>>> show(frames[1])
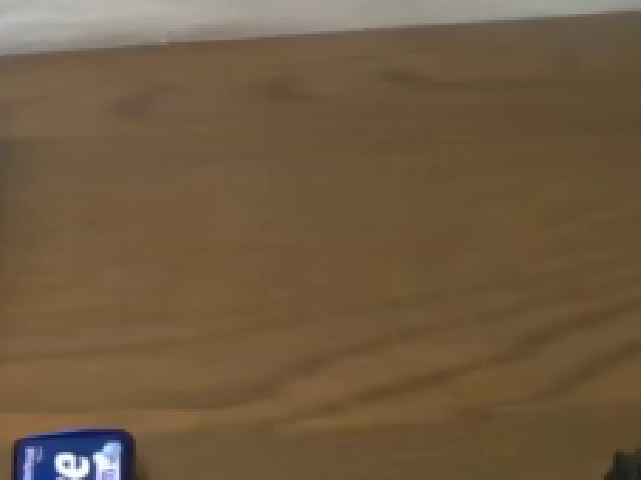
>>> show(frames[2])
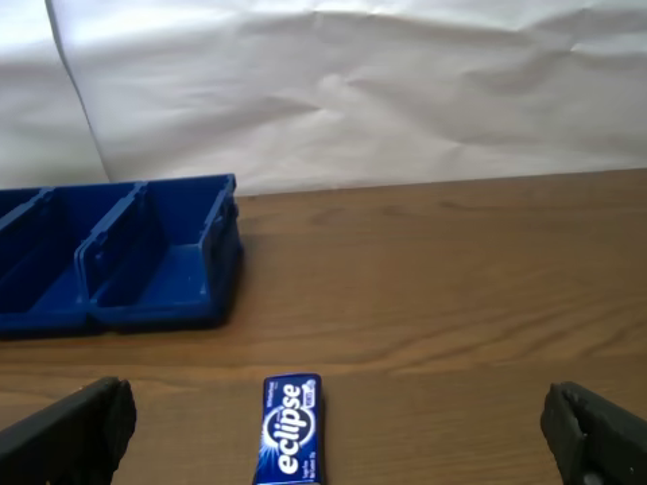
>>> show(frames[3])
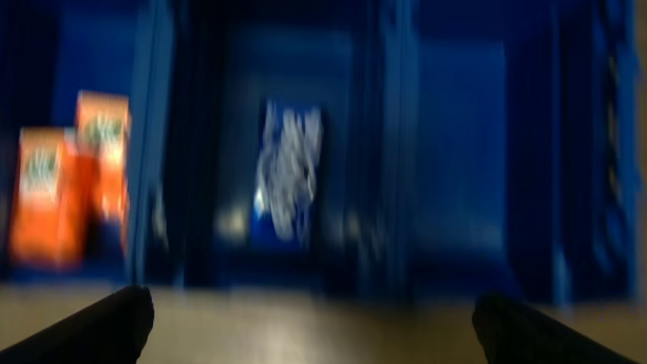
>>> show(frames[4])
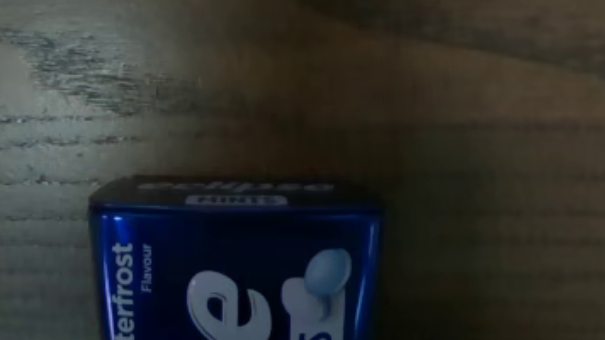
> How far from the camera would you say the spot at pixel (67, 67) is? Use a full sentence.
The distance from the camera to the spot at pixel (67, 67) is 3 inches.
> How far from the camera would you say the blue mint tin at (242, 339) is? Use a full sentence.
The z-distance from the camera to the blue mint tin at (242, 339) is 3 inches.
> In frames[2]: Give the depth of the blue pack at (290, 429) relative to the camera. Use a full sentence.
The scene depth at the blue pack at (290, 429) is 10 inches.
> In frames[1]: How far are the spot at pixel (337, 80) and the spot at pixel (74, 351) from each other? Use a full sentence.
distance from the spot at pixel (337, 80) to the spot at pixel (74, 351) is roughly 11 inches
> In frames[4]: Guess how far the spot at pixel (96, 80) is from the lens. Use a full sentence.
The camera sees the spot at pixel (96, 80) at a depth of 3 inches.
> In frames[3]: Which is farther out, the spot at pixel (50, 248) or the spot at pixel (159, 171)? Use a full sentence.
Of the spot at pixel (50, 248) and the spot at pixel (159, 171), the more distant from the viewpoint is the spot at pixel (50, 248).
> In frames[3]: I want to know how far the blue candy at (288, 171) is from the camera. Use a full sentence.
Judging by eye, the blue candy at (288, 171) is 7 inches from the camera.
